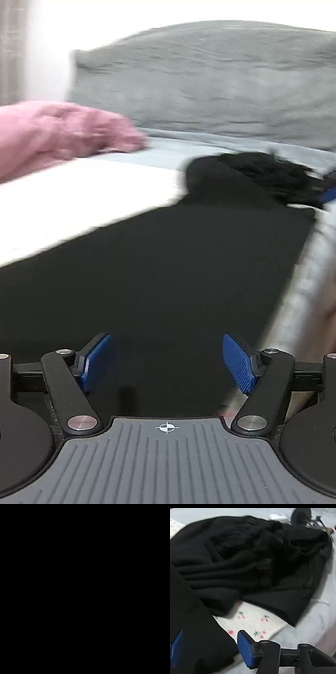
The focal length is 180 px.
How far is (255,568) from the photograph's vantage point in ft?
0.821

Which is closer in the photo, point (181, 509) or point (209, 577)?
point (209, 577)

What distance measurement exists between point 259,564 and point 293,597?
6.6 cm

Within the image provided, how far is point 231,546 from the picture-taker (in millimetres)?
253

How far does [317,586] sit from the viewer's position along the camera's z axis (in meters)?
0.251

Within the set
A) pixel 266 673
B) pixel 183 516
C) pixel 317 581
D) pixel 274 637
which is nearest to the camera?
pixel 266 673

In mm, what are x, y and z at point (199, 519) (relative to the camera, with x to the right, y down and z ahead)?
(-179, -252, 568)

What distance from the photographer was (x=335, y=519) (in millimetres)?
555

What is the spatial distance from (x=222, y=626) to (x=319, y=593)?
0.151 m

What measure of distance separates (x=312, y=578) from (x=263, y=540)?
8.9 centimetres

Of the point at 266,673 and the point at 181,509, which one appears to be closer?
the point at 266,673

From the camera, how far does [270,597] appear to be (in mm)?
246

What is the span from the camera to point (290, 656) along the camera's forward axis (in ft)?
0.289

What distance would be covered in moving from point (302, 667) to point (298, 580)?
0.202 metres

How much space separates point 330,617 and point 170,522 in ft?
1.895

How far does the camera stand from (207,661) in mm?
174

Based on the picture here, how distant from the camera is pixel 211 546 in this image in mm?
277

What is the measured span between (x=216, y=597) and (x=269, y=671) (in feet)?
0.578

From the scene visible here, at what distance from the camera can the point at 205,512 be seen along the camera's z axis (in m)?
0.620

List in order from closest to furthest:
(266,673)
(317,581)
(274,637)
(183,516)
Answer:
1. (266,673)
2. (274,637)
3. (317,581)
4. (183,516)

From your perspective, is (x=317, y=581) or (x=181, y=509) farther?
(x=181, y=509)

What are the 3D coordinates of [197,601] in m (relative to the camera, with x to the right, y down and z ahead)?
(-0.072, 0.014, 0.226)

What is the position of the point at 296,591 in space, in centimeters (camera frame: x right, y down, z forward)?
(6.1, 0.1, 24.6)
